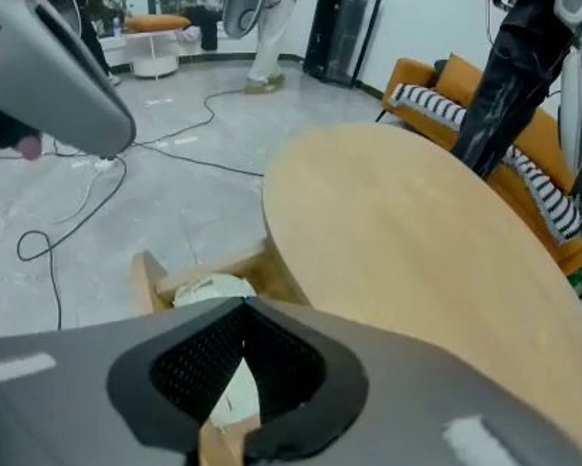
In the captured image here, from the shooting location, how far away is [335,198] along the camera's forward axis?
265mm

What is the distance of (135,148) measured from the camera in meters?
0.837

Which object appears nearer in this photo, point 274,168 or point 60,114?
point 60,114

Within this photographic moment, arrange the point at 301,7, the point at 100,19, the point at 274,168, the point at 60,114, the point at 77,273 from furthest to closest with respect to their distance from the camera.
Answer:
1. the point at 301,7
2. the point at 100,19
3. the point at 77,273
4. the point at 274,168
5. the point at 60,114

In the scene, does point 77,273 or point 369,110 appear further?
point 369,110

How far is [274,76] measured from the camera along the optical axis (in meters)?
1.482

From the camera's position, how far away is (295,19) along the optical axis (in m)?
1.939

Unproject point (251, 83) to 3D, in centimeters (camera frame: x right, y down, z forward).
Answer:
(-27.2, -118.3, 142.0)

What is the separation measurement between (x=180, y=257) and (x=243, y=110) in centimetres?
111.6

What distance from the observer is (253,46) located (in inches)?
79.11

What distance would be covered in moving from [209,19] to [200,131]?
1867 millimetres

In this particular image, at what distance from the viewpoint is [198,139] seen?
973 millimetres

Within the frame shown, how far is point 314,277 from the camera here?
20.0 cm

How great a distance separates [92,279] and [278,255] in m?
0.665

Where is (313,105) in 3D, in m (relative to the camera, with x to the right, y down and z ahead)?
(0.206, -0.982, 1.513)

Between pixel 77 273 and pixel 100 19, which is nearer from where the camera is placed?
pixel 77 273

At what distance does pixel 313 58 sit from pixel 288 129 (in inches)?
60.30

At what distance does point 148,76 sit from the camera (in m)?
1.322

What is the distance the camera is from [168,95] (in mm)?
1222

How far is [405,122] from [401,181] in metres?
1.855

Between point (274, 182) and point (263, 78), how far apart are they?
5.361ft

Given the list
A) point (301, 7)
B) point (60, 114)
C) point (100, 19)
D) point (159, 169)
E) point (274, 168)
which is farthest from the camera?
point (301, 7)

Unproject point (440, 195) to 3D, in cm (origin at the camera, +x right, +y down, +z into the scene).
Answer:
(24.8, -5.2, 32.7)
